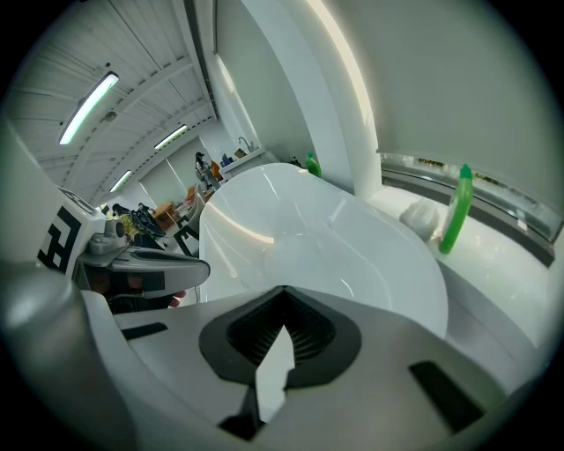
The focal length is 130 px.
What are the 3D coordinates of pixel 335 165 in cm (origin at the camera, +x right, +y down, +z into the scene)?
(20.8, -23.1, 50.0)

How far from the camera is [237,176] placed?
0.96m

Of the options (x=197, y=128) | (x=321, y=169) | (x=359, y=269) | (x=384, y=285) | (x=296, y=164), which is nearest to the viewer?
(x=384, y=285)

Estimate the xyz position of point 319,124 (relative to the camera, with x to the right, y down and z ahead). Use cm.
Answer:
(13.5, -37.2, 43.6)

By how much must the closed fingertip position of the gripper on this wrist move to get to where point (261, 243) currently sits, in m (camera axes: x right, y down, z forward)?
(-0.158, 0.103, 0.845)

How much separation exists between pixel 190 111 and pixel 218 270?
13.522 feet

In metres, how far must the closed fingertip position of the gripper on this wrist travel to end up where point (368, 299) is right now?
0.49

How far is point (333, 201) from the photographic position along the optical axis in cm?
51.1

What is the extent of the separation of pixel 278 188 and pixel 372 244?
691 millimetres

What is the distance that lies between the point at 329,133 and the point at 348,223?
0.34 metres

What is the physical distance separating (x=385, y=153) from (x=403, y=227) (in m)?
0.33

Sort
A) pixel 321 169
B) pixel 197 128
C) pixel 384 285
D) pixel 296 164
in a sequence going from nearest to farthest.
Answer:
pixel 384 285
pixel 321 169
pixel 296 164
pixel 197 128

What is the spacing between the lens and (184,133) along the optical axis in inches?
130.59

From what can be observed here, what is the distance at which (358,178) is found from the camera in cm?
46.7

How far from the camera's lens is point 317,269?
0.68 meters

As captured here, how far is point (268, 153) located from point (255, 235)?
78.2 centimetres

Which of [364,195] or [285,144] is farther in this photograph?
[285,144]

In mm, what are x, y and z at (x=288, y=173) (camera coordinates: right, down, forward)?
(29, -310, 818)

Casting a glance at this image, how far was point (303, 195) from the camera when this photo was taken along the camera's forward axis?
75.6 cm

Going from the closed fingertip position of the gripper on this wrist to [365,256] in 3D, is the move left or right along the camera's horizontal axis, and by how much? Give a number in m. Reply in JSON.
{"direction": "right", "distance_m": 0.297}

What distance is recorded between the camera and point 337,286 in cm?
56.1

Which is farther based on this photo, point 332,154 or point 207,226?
point 207,226

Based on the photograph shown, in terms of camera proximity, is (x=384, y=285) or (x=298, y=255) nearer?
(x=384, y=285)

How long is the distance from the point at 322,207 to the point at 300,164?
0.64 m

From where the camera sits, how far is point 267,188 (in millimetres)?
941

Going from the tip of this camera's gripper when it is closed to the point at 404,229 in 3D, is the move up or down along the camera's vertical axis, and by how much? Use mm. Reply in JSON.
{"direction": "up", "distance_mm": 35}

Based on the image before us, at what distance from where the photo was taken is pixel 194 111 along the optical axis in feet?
8.08
